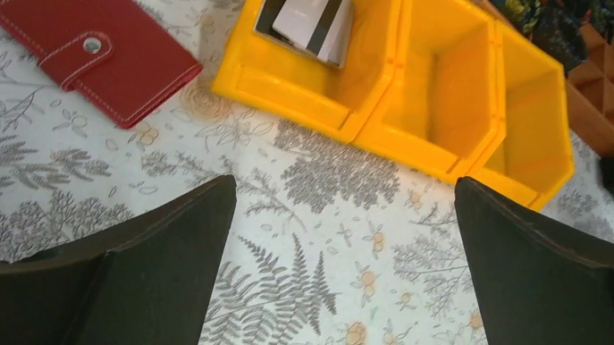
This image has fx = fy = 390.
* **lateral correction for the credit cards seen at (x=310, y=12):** 36 mm to the left
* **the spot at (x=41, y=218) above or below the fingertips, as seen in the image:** below
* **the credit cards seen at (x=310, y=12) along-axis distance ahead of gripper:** 234 mm
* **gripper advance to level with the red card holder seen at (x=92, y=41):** 122 mm
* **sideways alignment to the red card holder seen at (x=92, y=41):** 165 mm to the left
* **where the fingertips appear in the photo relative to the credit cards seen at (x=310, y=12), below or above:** below
